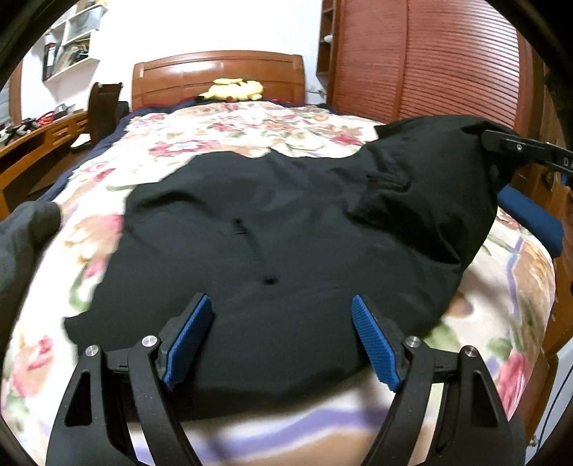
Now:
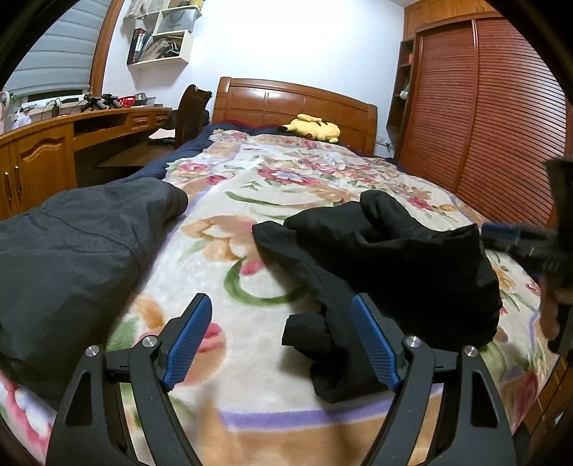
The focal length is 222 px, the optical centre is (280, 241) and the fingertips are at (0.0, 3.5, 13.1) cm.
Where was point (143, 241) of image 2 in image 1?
[10, 272]
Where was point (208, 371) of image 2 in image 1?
[40, 385]
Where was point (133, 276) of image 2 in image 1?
[6, 306]
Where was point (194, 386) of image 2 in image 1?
[34, 398]
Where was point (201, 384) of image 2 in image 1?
[38, 396]
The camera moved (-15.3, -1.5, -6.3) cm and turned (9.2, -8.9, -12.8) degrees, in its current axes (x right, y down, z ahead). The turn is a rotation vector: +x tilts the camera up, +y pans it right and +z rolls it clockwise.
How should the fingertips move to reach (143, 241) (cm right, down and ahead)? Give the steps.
In image 1: (10, 272)
Lens distortion: too large to triangulate
Depth by eye ≈ 20.9 cm
Right of the camera ≈ -15.0 cm
Down from the camera ≈ 0.1 cm
Offset = (right, down, depth) - fingertips = (-15.0, 0.1, 20.9) - (0.0, 3.5, 13.1) = (-15.0, -3.4, 7.8) cm
Between the fingers? no
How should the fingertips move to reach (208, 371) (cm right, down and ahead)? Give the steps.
In image 1: (40, 385)
Lens distortion: too large to triangulate
Depth by eye ≈ 14.2 cm
Right of the camera ≈ -5.5 cm
Down from the camera ≈ 10.0 cm
Offset = (right, down, depth) - fingertips = (-5.5, 10.0, 14.2) - (0.0, 3.5, 13.1) = (-5.5, 6.5, 1.1) cm
Between the fingers? no
